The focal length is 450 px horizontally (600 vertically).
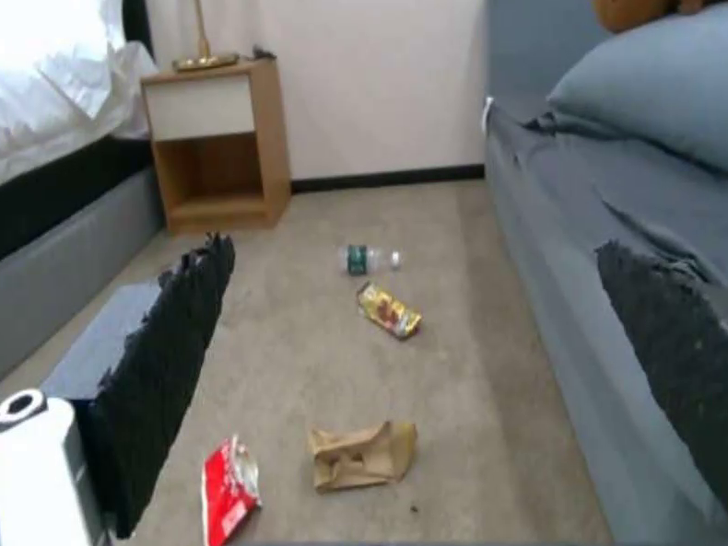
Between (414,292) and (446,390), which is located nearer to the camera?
(446,390)

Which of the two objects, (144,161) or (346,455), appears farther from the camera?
(144,161)

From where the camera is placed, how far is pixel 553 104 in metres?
1.047

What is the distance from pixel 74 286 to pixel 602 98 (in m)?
1.393

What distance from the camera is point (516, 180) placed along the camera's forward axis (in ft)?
3.329

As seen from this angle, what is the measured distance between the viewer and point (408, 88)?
1763 millimetres

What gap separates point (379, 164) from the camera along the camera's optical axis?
186.3cm

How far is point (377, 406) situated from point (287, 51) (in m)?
1.288

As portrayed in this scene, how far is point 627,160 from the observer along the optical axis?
782 millimetres

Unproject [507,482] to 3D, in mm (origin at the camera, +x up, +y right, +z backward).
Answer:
(-250, 229, -710)

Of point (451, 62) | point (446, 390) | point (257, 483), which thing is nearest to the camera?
point (257, 483)

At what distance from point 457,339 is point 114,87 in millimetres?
1132

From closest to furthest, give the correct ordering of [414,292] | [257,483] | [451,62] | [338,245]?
1. [257,483]
2. [414,292]
3. [338,245]
4. [451,62]

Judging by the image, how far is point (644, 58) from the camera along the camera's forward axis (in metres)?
0.823

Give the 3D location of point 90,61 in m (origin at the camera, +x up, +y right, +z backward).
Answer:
(0.449, -0.768, -1.267)

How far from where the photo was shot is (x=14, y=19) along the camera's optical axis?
147.5 cm

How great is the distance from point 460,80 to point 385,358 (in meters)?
1.079

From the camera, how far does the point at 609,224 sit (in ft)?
2.013

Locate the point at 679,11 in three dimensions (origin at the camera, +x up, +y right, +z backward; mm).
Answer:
(397, 638, -859)

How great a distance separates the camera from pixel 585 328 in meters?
0.602

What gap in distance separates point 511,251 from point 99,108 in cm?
121.1

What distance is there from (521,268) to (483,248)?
253 millimetres

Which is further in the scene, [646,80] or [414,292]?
[414,292]
